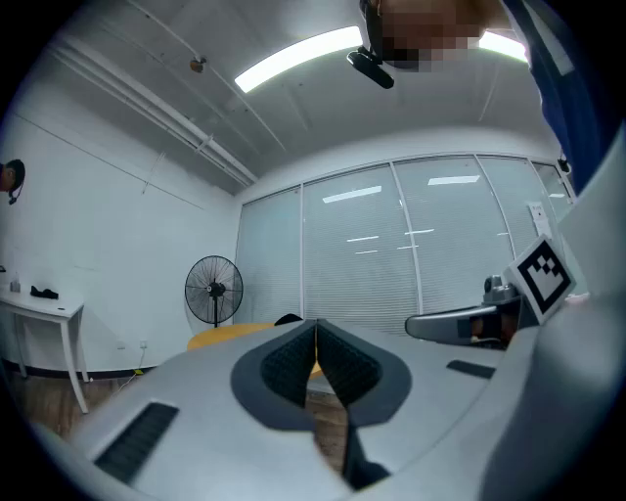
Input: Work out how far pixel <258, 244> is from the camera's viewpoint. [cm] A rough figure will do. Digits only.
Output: 183
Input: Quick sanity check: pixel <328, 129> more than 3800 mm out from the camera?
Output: Nope
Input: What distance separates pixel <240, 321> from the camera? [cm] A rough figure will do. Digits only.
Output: 166
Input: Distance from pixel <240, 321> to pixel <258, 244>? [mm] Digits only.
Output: 1032
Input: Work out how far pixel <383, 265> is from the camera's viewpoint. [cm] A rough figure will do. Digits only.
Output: 121
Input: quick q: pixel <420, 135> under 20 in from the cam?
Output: Nope
